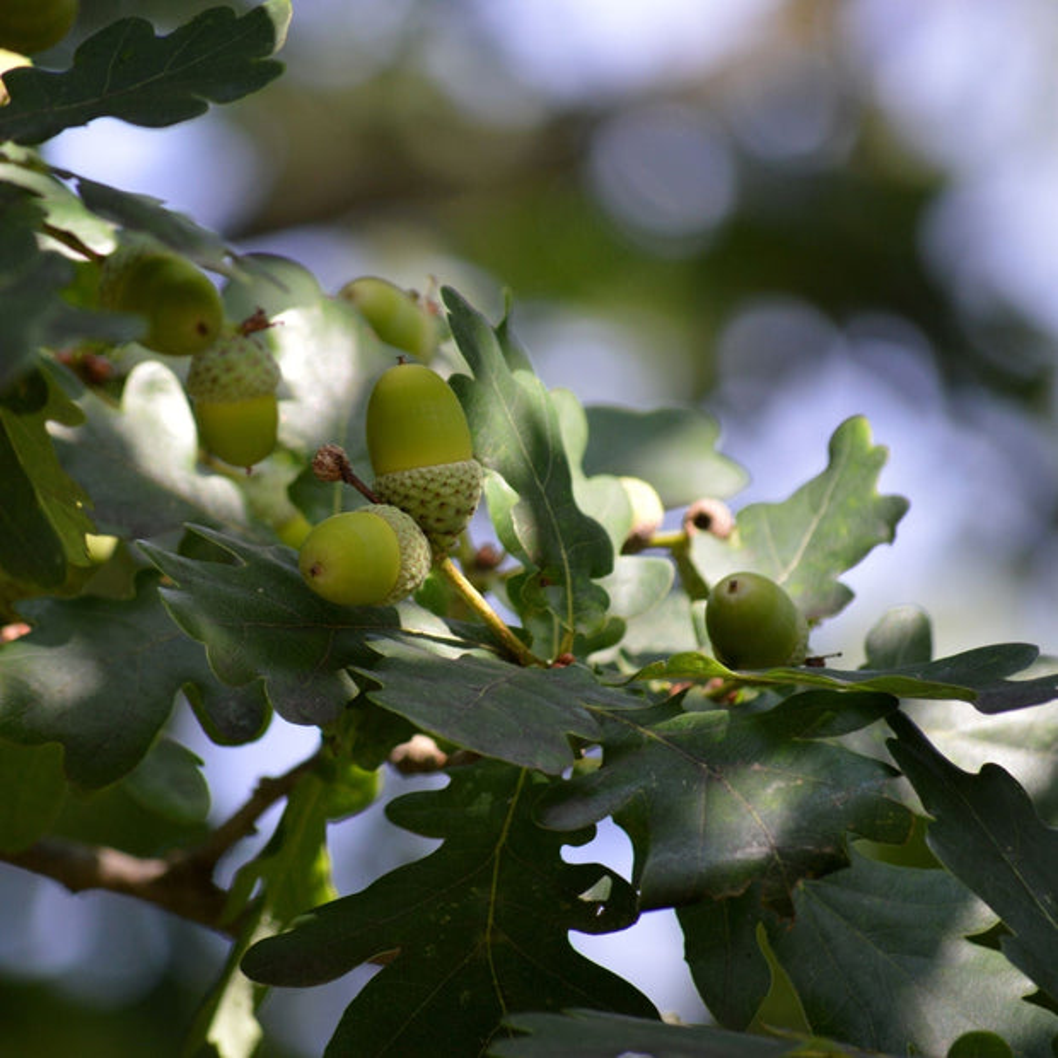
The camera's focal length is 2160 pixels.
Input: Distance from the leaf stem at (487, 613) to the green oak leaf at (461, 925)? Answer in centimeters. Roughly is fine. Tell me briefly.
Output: 4 centimeters
